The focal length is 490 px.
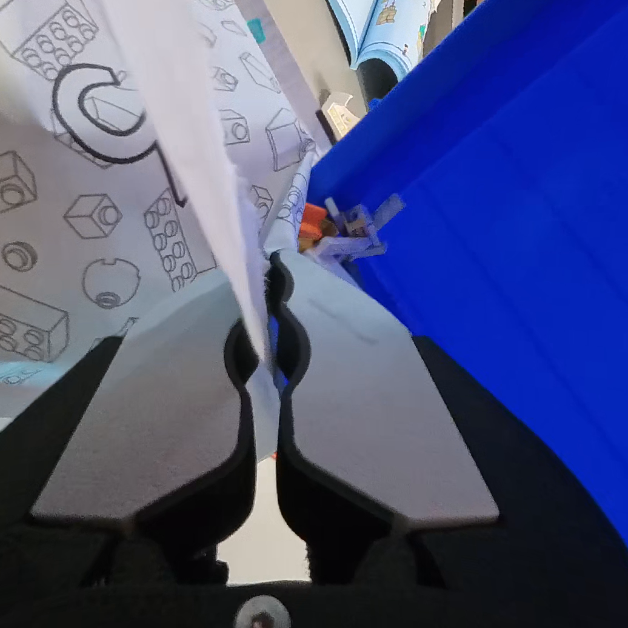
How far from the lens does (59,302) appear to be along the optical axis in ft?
0.406

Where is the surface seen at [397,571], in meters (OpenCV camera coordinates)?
(0.009, 0.030, 0.060)

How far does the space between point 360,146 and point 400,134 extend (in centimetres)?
1.6

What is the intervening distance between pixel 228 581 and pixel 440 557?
290mm

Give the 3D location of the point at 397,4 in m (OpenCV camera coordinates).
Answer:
(0.061, -0.238, 0.369)

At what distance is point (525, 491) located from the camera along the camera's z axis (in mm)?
71

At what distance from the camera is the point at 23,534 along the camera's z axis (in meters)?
0.061

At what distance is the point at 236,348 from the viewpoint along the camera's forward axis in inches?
3.83

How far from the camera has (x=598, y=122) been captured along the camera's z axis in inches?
6.98

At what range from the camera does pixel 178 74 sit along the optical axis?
107 mm

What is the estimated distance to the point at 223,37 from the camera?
15.5cm

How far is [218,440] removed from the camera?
75 millimetres

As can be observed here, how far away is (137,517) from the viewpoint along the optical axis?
0.064 m

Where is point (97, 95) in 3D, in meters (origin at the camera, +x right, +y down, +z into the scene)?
(-0.055, -0.056, 0.116)
